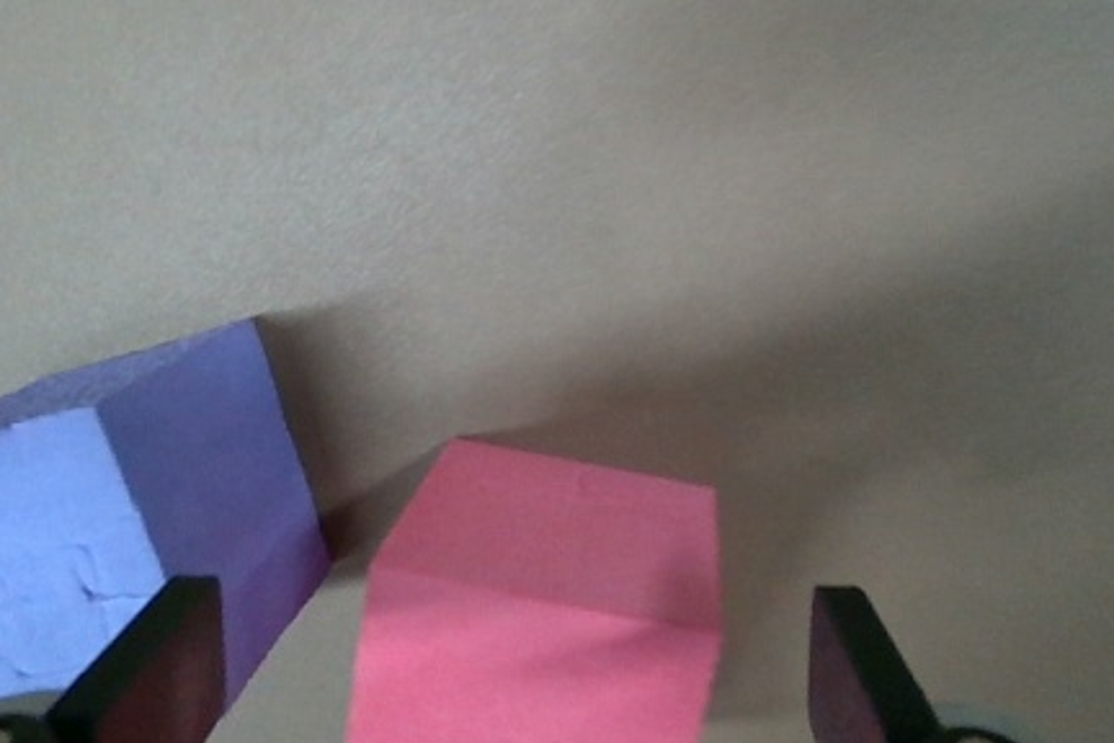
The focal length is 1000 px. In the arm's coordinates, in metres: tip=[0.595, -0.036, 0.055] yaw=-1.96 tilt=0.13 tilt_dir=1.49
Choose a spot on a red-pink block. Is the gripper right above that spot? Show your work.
Red-pink block: at (535, 661)
Spot straight below the gripper: (518, 634)
Error right in the image ≈ 0.003 m
Error up in the image ≈ -0.004 m
Image right, in the arm's axes = (cos(yaw), sin(yaw)) = (cos(-1.96), sin(-1.96)) = (-0.379, -0.925)
Image up, in the arm's axes = (-sin(yaw), cos(yaw)) = (0.925, -0.379)
Move = error right × image right + error up × image up = 0.003 × (-0.379, -0.925) + (-0.004) × (0.925, -0.379) = (-0.005, -0.001) m
Target = tip + move = (0.595, -0.036) + (-0.005, -0.001) = (0.590, -0.037) m
Length of the move = √((-0.005)² + (-0.001)²) = 0.005 m
Lined up (within 0.02 m)? 0.005 < 0.02, so yes
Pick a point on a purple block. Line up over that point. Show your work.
Purple block: at (83, 532)
Spot straight below the gripper: (518, 634)
Error right in the image ≈ -0.076 m
Error up in the image ≈ 0.015 m
Image right, in the arm's axes = (cos(yaw), sin(yaw)) = (cos(-1.96), sin(-1.96)) = (-0.379, -0.925)
Image up, in the arm's axes = (-sin(yaw), cos(yaw)) = (0.925, -0.379)
Move = error right × image right + error up × image up = -0.076 × (-0.379, -0.925) + 0.015 × (0.925, -0.379) = (0.043, 0.065) m
Target = tip + move = (0.595, -0.036) + (0.043, 0.065) = (0.638, 0.029) m
Length of the move = √(0.043² + 0.065²) = 0.078 m
Lined up already (within 0.02 m)? 0.078 ≥ 0.02, so no
